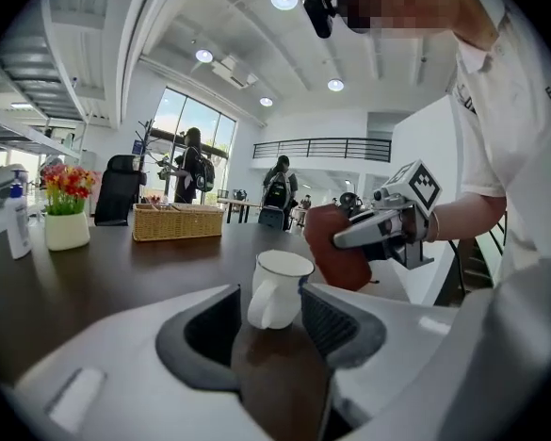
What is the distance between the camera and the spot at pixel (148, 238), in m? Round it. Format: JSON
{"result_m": 0.32}

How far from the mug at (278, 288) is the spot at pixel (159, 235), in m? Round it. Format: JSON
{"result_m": 0.40}

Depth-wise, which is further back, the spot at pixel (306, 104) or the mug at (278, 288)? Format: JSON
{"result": "spot at pixel (306, 104)"}

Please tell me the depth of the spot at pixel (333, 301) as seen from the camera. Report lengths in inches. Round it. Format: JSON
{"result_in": 3}

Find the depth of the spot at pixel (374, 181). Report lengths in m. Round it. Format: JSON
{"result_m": 4.10}

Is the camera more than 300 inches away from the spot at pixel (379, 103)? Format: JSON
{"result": false}

